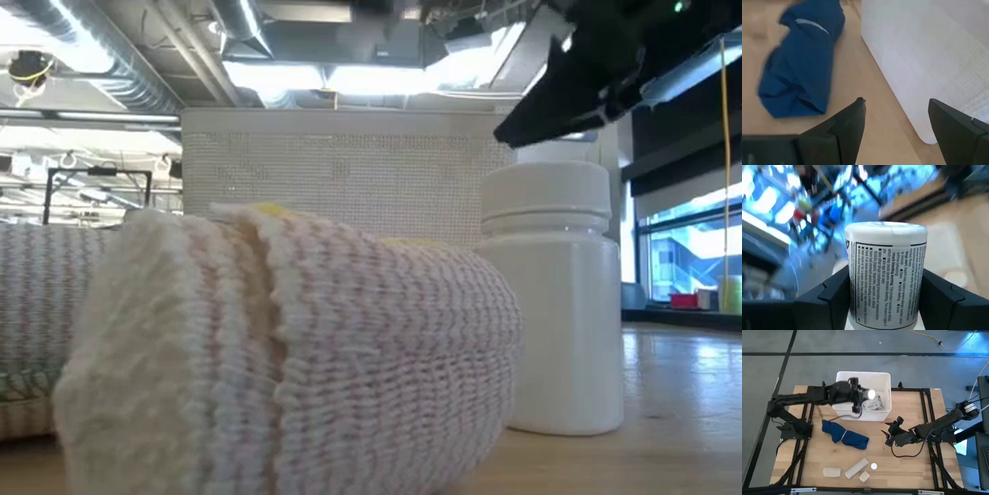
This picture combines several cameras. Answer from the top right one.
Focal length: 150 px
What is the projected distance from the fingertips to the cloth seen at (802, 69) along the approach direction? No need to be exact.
Approximately 11 centimetres.

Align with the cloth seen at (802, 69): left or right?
Going by the photo, left.

